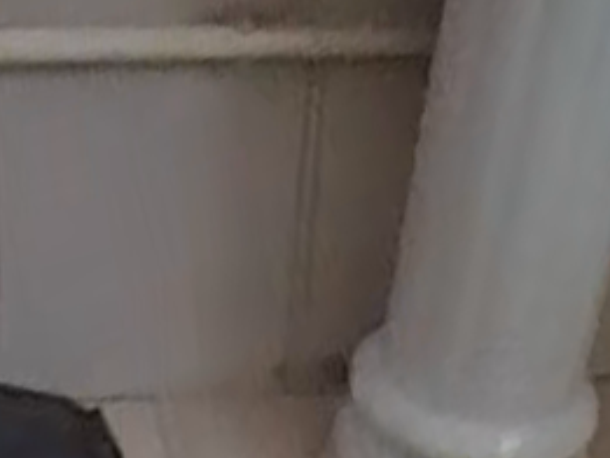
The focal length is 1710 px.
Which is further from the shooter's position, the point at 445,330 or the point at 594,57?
the point at 445,330

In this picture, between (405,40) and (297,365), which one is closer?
(405,40)

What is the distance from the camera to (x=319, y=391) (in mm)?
1405

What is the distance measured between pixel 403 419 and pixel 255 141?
0.249 m

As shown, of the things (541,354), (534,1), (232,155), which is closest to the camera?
(534,1)

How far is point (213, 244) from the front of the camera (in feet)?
4.728

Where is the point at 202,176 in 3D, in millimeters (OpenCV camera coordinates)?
(-83, -42, 1371)

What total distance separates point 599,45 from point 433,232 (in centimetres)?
20.3

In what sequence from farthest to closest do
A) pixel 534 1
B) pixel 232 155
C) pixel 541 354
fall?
pixel 232 155 → pixel 541 354 → pixel 534 1

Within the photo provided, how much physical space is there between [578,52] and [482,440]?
0.314 m

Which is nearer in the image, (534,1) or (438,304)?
(534,1)

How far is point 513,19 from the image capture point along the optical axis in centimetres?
105.0

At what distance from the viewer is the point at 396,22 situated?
1274mm

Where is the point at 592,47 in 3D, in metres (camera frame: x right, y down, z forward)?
(0.176, -0.111, 1.044)

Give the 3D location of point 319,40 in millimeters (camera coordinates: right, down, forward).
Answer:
(10, -139, 1262)

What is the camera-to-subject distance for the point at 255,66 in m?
1.265

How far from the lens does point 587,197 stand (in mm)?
1128

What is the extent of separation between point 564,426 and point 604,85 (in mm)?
266

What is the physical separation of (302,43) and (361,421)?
0.290 metres

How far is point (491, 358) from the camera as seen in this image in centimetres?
120.5

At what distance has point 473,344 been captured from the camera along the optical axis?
1210mm

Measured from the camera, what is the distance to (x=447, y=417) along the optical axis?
123.3cm

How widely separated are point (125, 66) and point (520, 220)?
0.311 m
